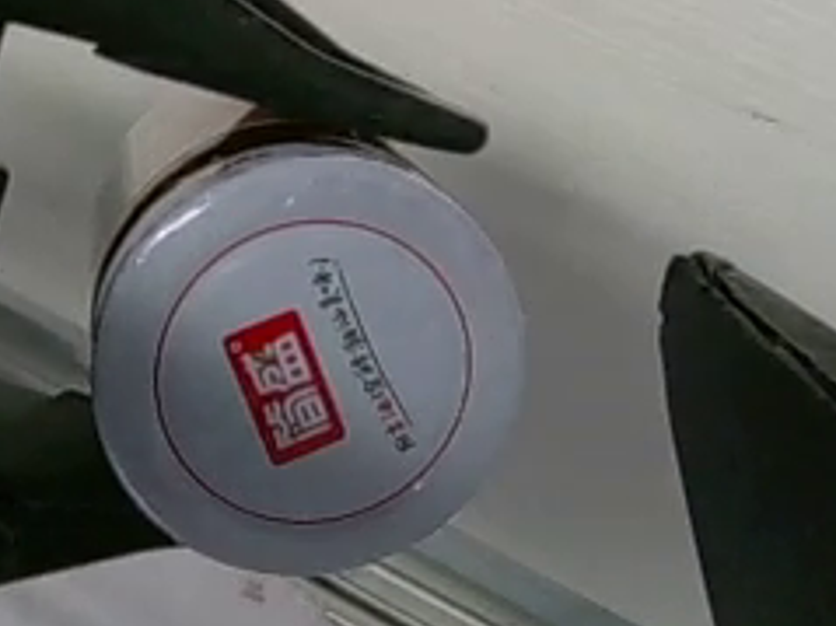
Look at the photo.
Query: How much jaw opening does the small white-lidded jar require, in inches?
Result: About 2.4 inches.
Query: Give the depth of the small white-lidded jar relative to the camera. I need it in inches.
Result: 7.4 inches.
